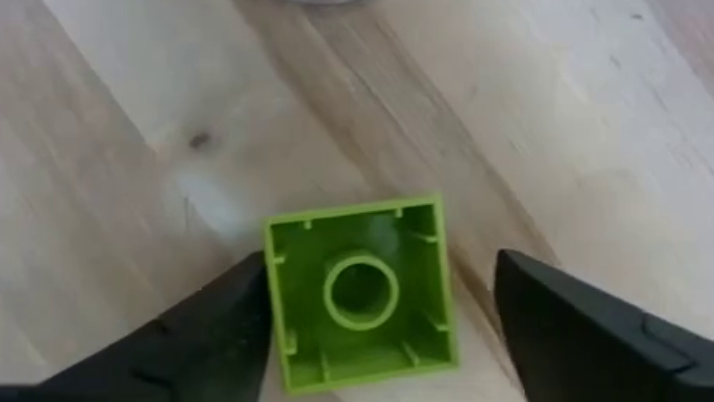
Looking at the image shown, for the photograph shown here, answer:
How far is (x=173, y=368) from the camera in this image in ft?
0.199

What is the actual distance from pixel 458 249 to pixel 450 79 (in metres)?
0.037

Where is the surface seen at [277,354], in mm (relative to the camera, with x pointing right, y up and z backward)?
(-17, -33, -108)

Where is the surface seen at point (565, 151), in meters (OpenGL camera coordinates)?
(0.048, 0.011, -0.116)

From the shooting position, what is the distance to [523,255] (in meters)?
0.104

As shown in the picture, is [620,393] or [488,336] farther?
[488,336]

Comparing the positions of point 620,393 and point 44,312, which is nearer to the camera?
point 620,393

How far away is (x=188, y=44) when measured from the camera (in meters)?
0.103

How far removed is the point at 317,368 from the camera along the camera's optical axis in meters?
0.095

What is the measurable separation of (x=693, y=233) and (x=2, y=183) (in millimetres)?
153

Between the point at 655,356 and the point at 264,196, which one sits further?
the point at 264,196

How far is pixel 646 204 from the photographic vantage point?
0.390 feet

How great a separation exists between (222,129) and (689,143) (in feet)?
0.355

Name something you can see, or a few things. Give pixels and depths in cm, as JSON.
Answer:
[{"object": "lime green block", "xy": [359, 292], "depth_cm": 10.4}]

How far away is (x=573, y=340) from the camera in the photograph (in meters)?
0.078

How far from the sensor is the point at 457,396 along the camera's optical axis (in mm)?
114

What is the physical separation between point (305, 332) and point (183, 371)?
45 mm

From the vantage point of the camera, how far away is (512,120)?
0.373 feet
